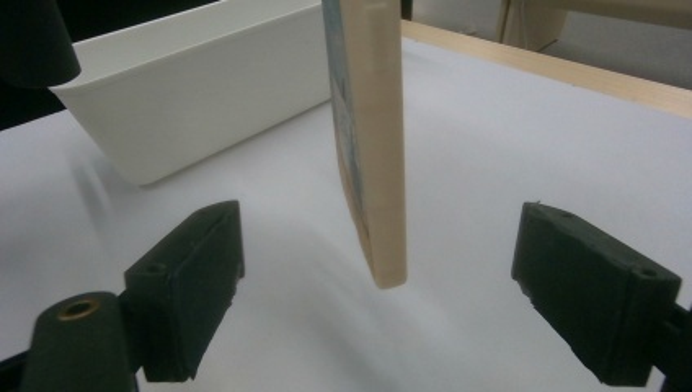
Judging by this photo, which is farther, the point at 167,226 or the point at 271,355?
the point at 167,226

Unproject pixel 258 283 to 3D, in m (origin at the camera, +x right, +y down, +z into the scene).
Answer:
(-0.054, 0.055, 0.220)

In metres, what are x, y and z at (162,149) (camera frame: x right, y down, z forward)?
(-0.148, -0.037, 0.286)

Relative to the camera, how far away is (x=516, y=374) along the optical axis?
0.551 ft

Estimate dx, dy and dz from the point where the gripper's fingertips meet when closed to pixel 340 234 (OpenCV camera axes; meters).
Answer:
(-0.012, 0.020, 0.129)

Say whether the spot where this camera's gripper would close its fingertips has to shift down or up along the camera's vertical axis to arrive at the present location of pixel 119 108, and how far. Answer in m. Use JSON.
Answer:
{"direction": "up", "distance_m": 0.069}

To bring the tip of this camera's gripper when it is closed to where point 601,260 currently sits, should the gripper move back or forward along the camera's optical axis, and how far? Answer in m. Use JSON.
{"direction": "back", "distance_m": 0.043}

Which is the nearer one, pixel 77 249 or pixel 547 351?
pixel 547 351

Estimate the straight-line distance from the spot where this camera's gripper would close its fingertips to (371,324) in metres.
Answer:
0.10

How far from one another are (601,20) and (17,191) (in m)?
2.58

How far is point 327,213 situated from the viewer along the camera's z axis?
0.26 m

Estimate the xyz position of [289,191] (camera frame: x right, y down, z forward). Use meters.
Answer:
(-0.043, -0.003, 0.278)

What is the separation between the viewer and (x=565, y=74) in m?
0.40

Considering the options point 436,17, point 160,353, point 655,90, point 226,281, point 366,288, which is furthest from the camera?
point 436,17

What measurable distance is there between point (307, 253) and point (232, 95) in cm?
15.4

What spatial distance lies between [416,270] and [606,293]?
0.491 ft

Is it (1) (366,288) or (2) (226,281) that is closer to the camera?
(2) (226,281)

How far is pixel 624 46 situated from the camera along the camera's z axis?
1.90m

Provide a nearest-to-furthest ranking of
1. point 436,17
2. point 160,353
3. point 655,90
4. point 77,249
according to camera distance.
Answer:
point 160,353, point 77,249, point 655,90, point 436,17

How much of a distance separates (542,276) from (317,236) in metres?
0.17

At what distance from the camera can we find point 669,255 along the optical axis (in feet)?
0.67

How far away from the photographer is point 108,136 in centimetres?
26.1

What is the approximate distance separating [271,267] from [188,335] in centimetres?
16.2

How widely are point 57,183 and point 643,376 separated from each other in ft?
1.33

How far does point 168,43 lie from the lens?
0.35 metres

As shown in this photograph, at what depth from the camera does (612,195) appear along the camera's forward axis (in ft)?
0.79

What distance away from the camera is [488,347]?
179 millimetres
